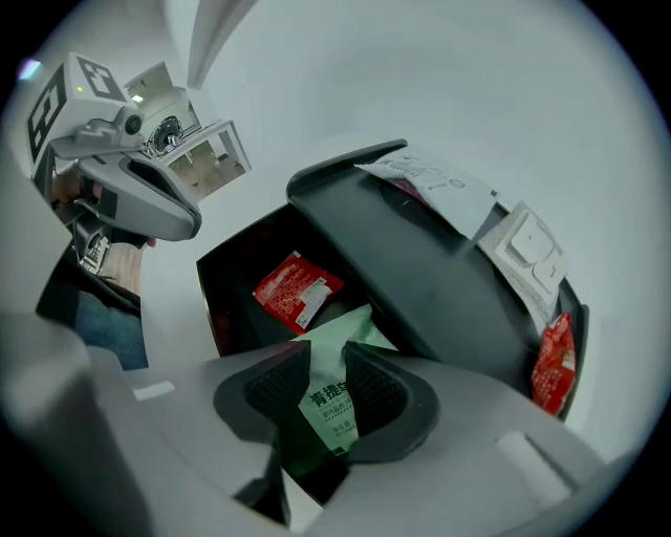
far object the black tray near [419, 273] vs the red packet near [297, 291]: red packet
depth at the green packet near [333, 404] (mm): 94
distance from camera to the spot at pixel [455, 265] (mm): 74
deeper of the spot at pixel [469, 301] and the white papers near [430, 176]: white papers near [430, 176]
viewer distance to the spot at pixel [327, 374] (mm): 101
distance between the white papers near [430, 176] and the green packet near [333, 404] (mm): 181
